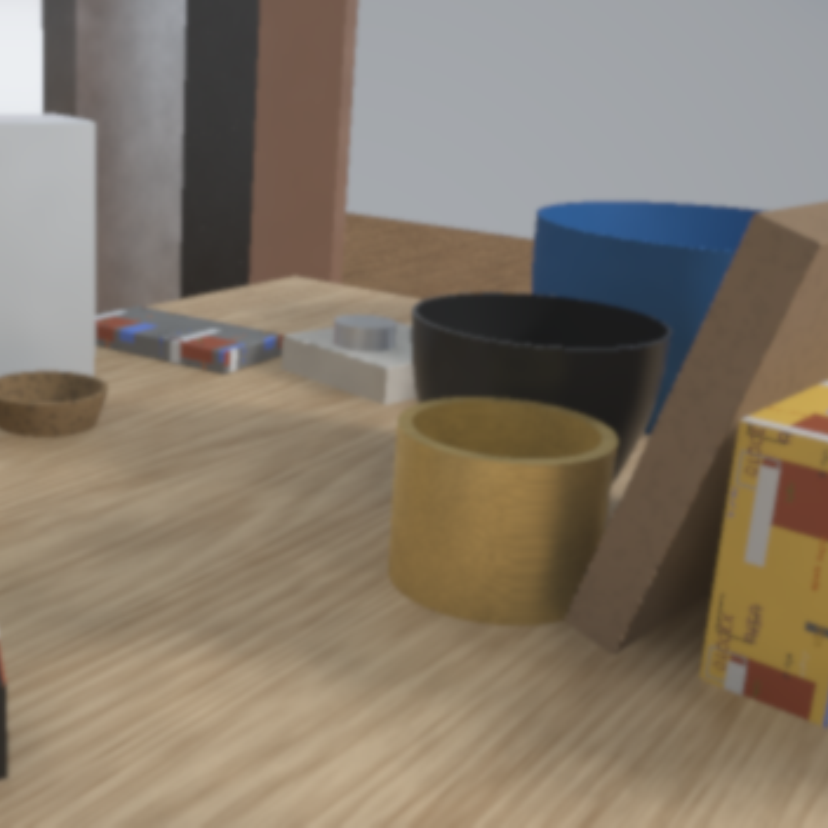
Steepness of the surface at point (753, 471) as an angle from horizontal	90 deg
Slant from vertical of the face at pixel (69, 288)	0 deg
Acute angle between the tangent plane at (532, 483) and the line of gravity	0 deg
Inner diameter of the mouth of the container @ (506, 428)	5.7 cm
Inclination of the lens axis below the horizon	17 deg
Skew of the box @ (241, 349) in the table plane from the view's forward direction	63 deg
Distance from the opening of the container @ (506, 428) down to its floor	4.7 cm
